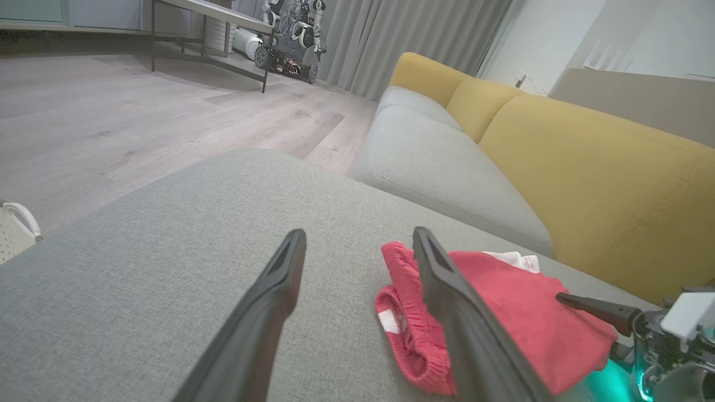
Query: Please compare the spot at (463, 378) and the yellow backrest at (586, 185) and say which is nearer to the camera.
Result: The closer one is the spot at (463, 378).
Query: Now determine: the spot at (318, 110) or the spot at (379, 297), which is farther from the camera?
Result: The spot at (318, 110) is the more distant one.
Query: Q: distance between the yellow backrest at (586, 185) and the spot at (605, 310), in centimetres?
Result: Best guess: 62.4 cm.
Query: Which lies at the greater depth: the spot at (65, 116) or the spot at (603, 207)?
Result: The spot at (65, 116) is deeper.
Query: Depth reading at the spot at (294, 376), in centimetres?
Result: About 19.4 cm from the camera.
